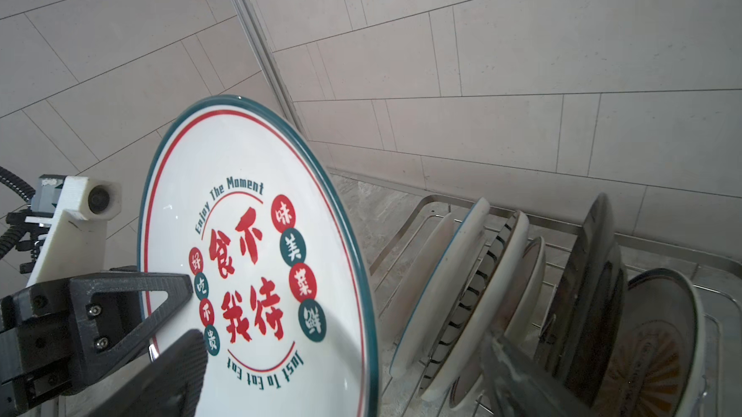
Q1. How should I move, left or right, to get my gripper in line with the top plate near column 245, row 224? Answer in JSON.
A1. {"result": "left"}

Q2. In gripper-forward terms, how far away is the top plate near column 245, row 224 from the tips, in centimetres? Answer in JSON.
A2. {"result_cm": 7.0}

